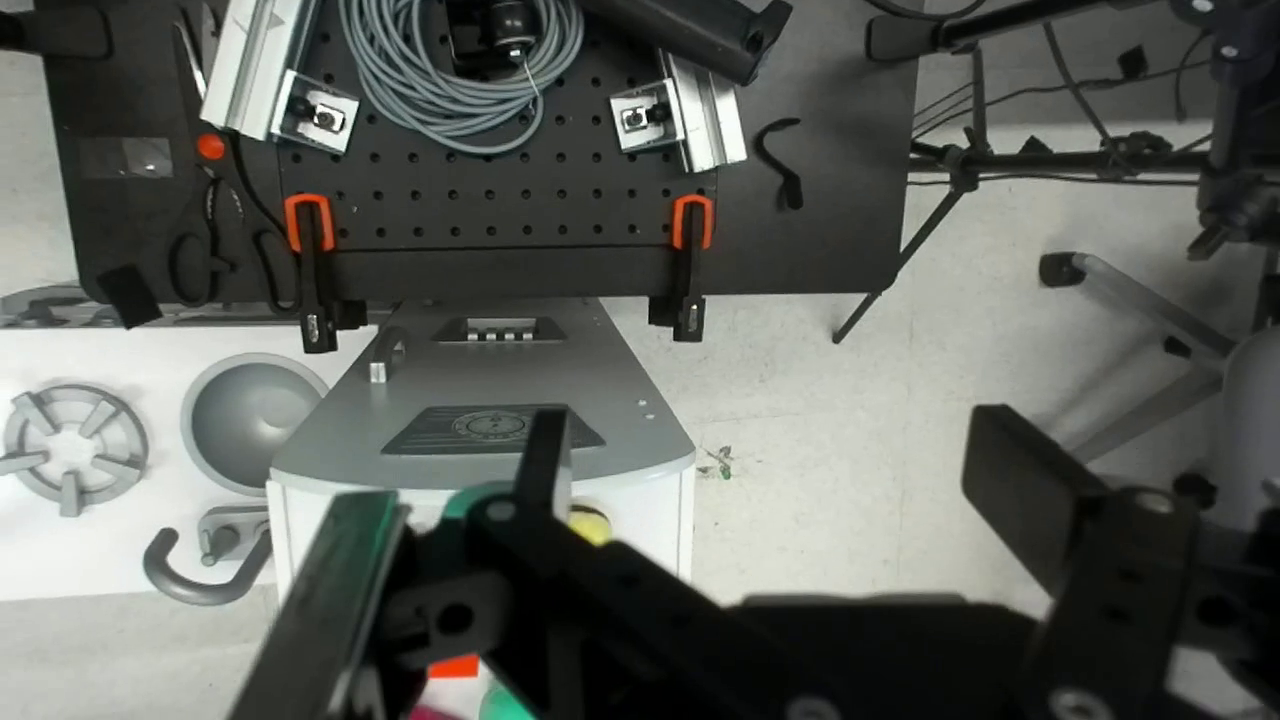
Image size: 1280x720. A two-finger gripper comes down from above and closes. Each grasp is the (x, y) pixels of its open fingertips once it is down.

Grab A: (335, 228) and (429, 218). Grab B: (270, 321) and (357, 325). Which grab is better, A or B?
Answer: B

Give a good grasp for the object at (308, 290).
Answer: [[279, 272], [341, 272]]

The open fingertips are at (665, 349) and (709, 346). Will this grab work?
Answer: No

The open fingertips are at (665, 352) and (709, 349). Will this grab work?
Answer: No

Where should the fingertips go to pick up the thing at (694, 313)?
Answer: [[662, 267], [710, 268]]

